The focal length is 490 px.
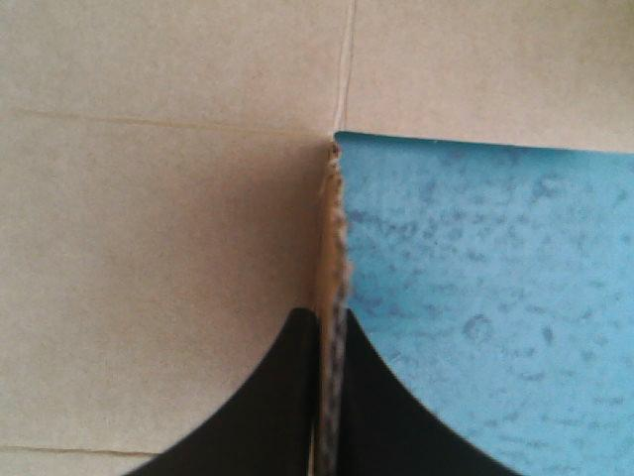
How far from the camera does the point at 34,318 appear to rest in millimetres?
149

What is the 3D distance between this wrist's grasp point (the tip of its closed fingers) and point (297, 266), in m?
0.038

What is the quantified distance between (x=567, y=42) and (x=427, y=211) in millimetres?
71

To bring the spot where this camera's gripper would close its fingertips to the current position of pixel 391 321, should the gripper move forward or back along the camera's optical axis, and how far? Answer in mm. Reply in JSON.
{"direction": "forward", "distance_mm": 36}

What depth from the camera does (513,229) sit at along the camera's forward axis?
16.0cm

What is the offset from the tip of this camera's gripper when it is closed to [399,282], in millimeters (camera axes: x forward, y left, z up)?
(35, -26, 11)

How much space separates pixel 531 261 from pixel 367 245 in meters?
0.055

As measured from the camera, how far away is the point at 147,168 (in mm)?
149

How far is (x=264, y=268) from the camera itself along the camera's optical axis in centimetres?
15.5

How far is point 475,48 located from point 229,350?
0.404 feet

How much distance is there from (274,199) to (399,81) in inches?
2.12

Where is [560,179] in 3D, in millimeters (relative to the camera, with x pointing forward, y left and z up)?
(160, -79, 11)

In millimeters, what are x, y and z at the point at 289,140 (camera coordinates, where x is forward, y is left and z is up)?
(152, 8, 23)

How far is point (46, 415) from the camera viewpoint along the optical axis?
0.151m

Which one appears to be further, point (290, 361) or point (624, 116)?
point (624, 116)

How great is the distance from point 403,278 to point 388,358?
2.7 cm

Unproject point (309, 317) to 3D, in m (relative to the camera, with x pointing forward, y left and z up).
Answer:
(0.111, 0.001, -0.023)

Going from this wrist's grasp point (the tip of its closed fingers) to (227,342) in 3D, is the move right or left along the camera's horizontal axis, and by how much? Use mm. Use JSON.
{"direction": "left", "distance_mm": 29}

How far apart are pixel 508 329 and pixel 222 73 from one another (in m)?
0.123

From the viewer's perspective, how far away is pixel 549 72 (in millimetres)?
159

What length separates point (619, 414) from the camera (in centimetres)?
17.0

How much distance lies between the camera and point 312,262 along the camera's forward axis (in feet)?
0.512

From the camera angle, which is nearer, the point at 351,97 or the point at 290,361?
the point at 290,361

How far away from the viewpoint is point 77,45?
14.4 cm

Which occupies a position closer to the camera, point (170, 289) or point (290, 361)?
point (290, 361)
